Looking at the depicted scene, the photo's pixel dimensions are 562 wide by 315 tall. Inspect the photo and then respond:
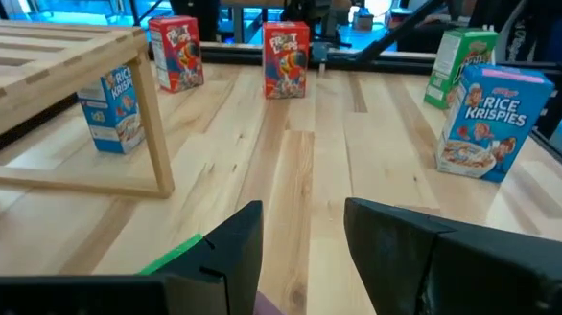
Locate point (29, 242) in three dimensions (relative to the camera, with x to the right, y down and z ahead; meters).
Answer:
(-0.230, 0.078, 0.275)

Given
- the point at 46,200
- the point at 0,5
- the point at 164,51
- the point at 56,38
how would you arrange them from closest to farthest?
the point at 56,38 → the point at 46,200 → the point at 164,51 → the point at 0,5

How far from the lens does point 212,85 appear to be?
0.63m

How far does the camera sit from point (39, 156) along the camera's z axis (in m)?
0.39

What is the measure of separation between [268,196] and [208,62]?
521mm

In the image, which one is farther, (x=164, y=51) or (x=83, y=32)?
(x=164, y=51)

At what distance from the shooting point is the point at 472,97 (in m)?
0.34

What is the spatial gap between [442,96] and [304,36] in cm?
26.1

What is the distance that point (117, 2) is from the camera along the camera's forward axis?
4.39m

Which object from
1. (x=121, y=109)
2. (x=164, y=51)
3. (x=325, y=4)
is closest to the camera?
(x=121, y=109)

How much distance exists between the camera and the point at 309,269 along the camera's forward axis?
0.26 meters

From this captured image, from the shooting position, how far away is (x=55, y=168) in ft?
1.22

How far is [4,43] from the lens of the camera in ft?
0.65

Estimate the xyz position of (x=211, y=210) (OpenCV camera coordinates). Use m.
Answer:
(-0.072, 0.054, 0.318)

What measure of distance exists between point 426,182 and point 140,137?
0.38 meters

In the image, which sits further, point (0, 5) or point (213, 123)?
point (0, 5)

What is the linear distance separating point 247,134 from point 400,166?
21.5 centimetres

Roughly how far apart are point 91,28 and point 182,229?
0.19m

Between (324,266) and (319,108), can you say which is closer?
(324,266)

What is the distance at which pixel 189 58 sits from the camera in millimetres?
578

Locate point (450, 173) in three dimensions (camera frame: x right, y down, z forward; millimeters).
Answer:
(212, 20, 391)

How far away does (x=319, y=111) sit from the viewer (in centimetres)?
53.5

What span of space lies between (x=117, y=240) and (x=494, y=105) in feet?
1.34
